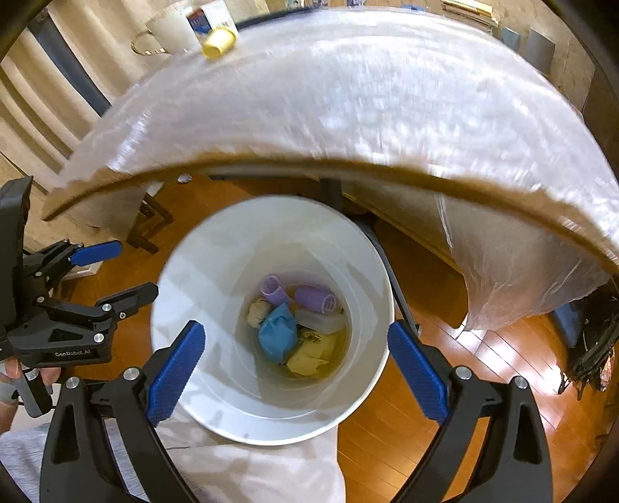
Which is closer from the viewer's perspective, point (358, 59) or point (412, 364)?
point (412, 364)

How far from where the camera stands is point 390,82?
0.10m

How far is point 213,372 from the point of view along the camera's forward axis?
287 millimetres

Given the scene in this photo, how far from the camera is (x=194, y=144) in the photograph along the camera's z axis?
0.11 metres

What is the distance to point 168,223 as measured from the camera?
4.487ft

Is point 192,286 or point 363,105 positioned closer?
point 363,105

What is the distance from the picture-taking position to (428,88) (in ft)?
0.30

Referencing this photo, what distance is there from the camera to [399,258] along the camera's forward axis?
937 mm

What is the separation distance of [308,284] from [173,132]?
30.8cm

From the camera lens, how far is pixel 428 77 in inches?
3.81

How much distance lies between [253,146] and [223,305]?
0.31m

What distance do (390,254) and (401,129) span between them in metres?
0.94

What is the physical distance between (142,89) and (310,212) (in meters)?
0.33

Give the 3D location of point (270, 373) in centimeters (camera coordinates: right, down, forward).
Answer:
(-4.6, 19.2, 37.5)

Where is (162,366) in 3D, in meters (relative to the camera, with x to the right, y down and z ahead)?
(-0.047, 0.037, 0.068)

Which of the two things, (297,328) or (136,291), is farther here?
(297,328)

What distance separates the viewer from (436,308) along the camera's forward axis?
2.734ft
